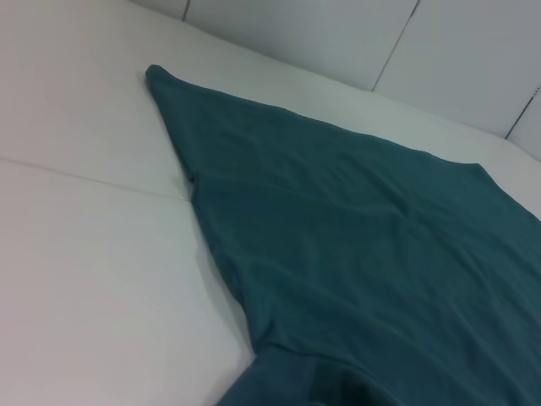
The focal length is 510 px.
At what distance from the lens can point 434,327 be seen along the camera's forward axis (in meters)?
0.356

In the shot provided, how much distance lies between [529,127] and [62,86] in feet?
3.357

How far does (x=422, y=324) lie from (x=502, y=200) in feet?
1.379

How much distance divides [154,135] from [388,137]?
16.89 inches

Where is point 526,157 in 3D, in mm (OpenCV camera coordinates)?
(544, -102, 1085)

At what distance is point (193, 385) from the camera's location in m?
0.237

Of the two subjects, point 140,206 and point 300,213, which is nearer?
point 140,206

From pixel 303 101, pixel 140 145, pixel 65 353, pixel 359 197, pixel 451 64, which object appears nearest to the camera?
pixel 65 353

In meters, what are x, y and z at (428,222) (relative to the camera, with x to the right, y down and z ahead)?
(0.165, 0.017, 0.524)

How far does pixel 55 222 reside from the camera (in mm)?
297

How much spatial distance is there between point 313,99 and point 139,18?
0.953 ft

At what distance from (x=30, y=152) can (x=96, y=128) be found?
0.077 metres

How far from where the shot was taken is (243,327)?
0.283 m

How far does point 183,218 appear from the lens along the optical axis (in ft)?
1.160

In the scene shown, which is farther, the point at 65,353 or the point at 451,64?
the point at 451,64

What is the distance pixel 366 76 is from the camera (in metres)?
1.018

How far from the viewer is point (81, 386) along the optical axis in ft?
0.700

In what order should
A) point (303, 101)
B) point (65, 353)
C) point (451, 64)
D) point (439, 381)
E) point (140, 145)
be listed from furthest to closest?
1. point (451, 64)
2. point (303, 101)
3. point (140, 145)
4. point (439, 381)
5. point (65, 353)

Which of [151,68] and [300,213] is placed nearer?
[300,213]

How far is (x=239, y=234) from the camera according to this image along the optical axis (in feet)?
1.183

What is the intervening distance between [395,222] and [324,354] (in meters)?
0.234

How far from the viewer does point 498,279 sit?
0.470 metres

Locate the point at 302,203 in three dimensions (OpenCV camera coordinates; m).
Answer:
(0.032, -0.003, 0.446)
